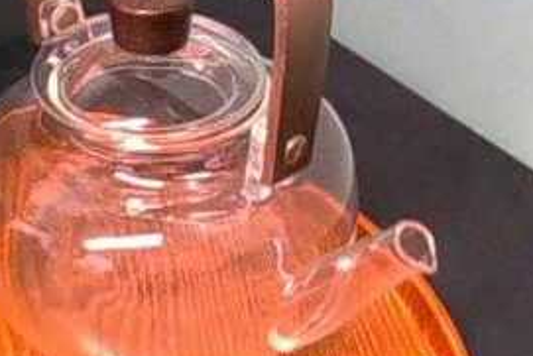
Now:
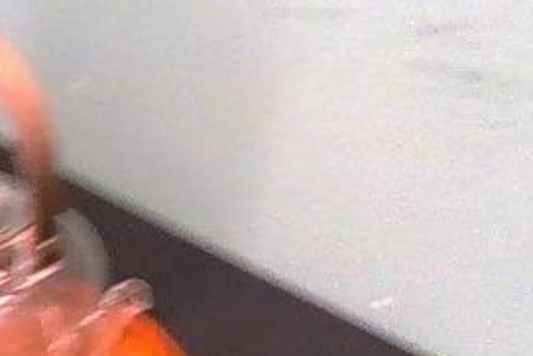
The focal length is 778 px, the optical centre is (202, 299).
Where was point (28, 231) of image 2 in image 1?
[257, 118]
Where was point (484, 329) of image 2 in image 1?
out of view
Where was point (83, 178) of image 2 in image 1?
hidden
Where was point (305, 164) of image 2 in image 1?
out of view
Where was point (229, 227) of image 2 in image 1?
[519, 110]
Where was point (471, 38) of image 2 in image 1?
out of view
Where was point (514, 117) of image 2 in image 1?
out of view
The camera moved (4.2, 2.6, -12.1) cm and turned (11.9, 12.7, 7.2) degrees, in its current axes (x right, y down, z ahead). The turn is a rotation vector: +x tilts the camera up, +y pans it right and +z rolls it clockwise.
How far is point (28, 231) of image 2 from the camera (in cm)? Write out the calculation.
In image 1: (257, 118)
Lens distortion: small
Without the rotation = (257, 118) rotated by (-11.9, -12.7, -7.2) degrees = (71, 287)
Shift in y = 287 - 231 = 56 px
Pixels from centre = 287 - 299 = -12 px
Depth = (focal length · move down - pixels from centre · move ahead) / shift = (778 · 2.6 - (-12) · (-12.1)) / 56 = (2022.8 - 145.2) / 56 = 1877.6 / 56 = 33.5 cm
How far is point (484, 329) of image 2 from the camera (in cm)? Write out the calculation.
In image 1: out of view, so can't triangulate
Depth by eye ≈ 43.2 cm
